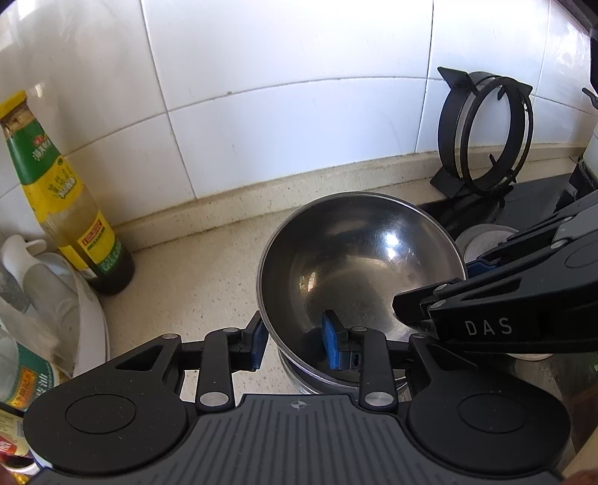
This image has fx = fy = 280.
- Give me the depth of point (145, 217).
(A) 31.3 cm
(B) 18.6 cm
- A
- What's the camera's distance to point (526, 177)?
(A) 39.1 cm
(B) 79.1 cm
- A
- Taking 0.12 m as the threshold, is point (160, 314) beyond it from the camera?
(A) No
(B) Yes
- B
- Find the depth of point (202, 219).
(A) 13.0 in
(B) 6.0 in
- A
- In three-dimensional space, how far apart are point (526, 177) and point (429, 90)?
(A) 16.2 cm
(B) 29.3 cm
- B
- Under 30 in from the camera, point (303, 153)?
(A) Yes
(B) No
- A
